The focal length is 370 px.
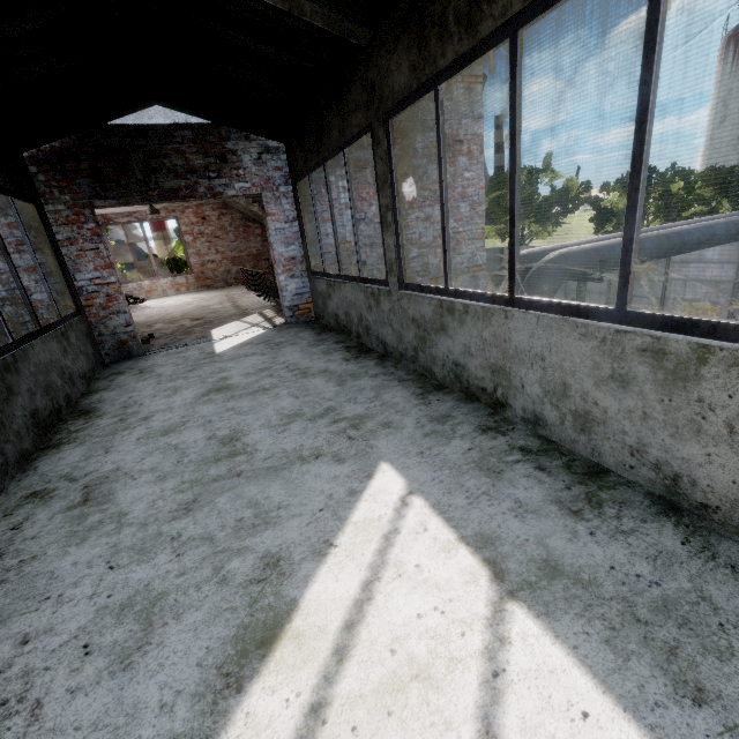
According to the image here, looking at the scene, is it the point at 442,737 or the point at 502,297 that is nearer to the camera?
the point at 442,737

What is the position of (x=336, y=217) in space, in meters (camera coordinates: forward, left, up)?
(6.65, 0.59, 2.73)

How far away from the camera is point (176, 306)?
11.4 metres

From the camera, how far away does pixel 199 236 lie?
48.3 feet

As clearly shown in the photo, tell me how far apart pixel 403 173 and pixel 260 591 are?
23.5 feet

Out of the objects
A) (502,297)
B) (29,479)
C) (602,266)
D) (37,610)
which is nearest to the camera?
(37,610)

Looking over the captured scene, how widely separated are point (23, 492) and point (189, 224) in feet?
47.1

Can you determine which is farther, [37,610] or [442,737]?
[37,610]

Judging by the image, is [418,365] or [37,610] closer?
[37,610]

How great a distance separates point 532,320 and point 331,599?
1873 mm

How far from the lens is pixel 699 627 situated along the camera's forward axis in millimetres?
1261

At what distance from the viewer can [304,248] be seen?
21.2 ft

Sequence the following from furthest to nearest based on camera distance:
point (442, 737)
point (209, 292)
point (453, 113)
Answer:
1. point (209, 292)
2. point (453, 113)
3. point (442, 737)

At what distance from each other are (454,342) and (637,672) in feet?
7.45

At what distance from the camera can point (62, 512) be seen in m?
2.32

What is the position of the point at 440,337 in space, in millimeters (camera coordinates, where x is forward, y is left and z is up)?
(3271, -629, 281)

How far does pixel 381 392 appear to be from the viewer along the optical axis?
11.3ft

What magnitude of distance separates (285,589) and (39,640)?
3.32ft

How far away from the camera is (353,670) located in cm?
127

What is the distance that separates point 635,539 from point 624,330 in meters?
0.95

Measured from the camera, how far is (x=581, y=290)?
6.87 m

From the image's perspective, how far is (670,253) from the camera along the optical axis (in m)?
7.51

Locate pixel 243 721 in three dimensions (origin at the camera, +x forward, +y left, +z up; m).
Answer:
(1.17, 0.40, -1.12)
